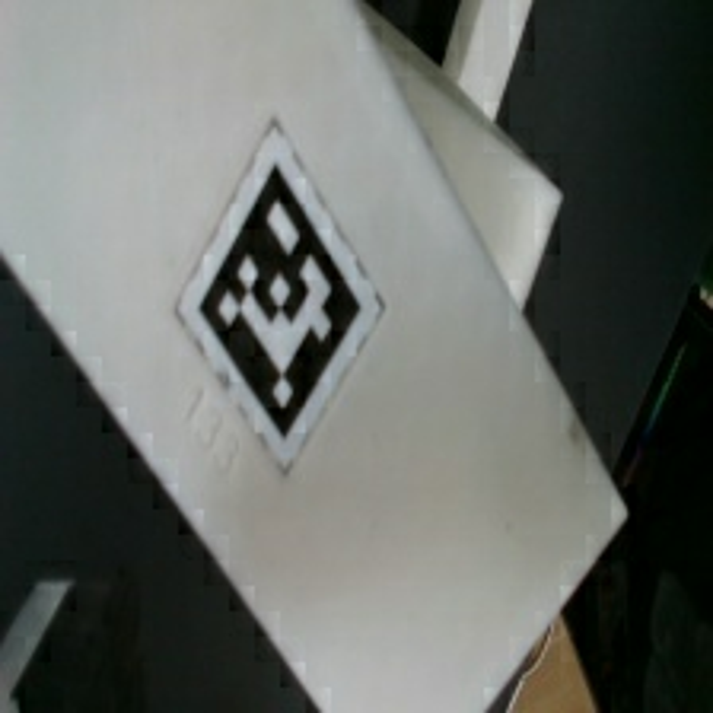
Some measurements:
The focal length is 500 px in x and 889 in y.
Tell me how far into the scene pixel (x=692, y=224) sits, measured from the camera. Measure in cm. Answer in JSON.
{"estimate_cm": 28.2}

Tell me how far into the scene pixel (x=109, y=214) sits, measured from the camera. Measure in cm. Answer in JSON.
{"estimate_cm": 8.2}

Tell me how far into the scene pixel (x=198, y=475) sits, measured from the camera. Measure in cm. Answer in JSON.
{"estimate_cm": 9.0}

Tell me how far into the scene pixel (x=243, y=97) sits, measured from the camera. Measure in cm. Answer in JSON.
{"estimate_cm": 7.9}

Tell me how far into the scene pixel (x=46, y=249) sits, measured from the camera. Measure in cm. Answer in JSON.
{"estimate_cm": 8.3}

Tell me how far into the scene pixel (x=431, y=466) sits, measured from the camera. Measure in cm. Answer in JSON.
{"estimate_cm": 9.0}

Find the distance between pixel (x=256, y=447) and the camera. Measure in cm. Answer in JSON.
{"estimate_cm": 8.9}

